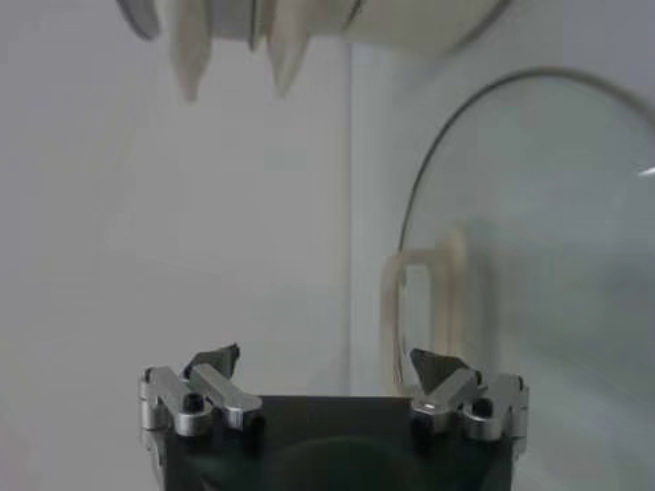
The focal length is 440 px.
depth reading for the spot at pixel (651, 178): 180 millimetres
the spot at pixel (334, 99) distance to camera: 598 millimetres
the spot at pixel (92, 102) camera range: 547 millimetres
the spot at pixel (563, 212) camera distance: 225 millimetres
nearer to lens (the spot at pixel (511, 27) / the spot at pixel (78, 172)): The spot at pixel (511, 27)
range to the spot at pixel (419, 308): 374 millimetres
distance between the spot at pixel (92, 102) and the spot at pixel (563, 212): 552 millimetres
